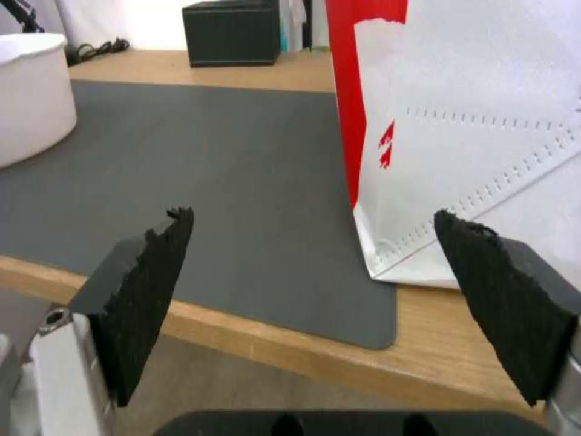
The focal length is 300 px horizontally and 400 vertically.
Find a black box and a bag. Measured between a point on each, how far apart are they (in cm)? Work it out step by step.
Black box: pixel (229, 32), depth ≈ 65.9 cm
Bag: pixel (459, 92), depth ≈ 16.3 cm
Gap in the image plane ≈ 35.2 cm
Depth gap = 65.9 - 16.3 = 49.6 cm
Distance = sqrt(gap in the image plane^2 + depth gap^2) = sqrt(35.2^2 + 49.6^2) = 60.8 cm
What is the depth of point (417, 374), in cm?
18.6
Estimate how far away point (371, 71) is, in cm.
18.4
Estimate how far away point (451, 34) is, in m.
0.154
